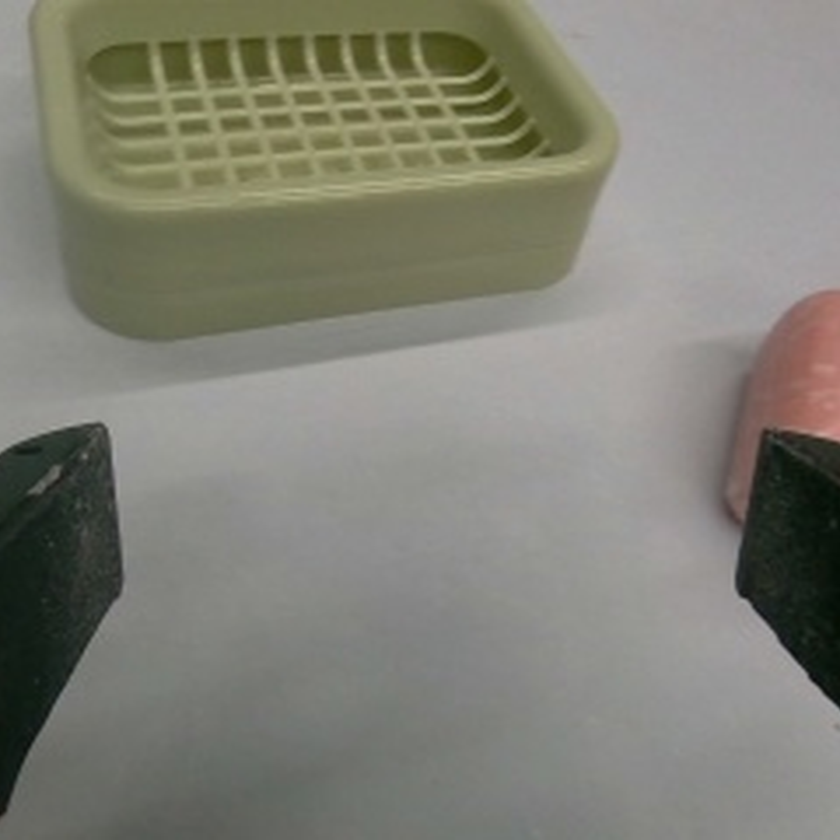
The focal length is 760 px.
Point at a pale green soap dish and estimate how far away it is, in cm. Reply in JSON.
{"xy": [327, 155], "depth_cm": 17.3}
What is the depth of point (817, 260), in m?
0.201
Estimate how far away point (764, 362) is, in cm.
15.7
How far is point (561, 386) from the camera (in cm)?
16.5
